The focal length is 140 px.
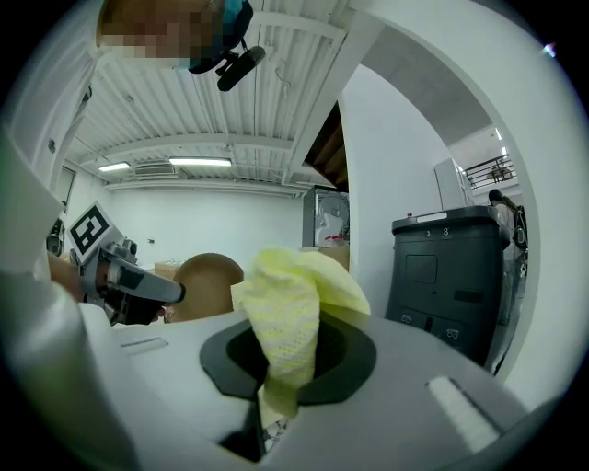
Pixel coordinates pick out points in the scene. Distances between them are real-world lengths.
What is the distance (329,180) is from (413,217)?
2.194m

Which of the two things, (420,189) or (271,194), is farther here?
(271,194)

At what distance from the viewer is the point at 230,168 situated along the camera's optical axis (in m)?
3.012

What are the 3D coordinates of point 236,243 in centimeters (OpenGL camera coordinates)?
(-143.2, -24.5, -330.0)

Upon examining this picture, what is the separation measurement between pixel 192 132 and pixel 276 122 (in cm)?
144.4

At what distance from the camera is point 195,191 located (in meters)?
3.188

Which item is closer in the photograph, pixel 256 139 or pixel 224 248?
pixel 256 139

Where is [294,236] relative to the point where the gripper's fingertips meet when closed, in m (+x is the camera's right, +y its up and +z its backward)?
(0.037, -0.038, -3.579)

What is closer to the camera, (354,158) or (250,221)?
(354,158)

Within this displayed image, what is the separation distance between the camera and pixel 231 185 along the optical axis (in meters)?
3.129

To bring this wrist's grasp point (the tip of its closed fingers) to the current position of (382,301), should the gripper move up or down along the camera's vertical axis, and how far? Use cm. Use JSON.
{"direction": "down", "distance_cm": 41.2}

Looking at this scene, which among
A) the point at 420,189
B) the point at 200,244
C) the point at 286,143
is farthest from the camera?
the point at 200,244

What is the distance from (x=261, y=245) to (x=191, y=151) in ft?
8.662

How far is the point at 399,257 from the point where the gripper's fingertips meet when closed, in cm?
74.3

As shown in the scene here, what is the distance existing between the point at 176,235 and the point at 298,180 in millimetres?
3370

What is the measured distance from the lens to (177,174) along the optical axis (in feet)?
8.540

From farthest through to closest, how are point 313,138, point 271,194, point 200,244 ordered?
1. point 271,194
2. point 200,244
3. point 313,138

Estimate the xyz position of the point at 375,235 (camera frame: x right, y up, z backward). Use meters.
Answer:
(0.537, -0.016, -0.844)

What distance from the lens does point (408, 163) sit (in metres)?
1.064

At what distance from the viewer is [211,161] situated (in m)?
2.053

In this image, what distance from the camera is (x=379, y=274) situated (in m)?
0.820

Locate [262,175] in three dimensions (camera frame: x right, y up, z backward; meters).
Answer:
(-0.787, 1.479, -3.331)

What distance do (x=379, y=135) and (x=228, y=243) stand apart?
348.4 cm

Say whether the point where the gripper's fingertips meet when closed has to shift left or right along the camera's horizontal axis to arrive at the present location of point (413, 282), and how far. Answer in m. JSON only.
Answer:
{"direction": "right", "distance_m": 0.553}

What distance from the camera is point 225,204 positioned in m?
3.357

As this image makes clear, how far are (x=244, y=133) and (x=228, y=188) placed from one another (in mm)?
1635

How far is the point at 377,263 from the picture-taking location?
82.5 centimetres
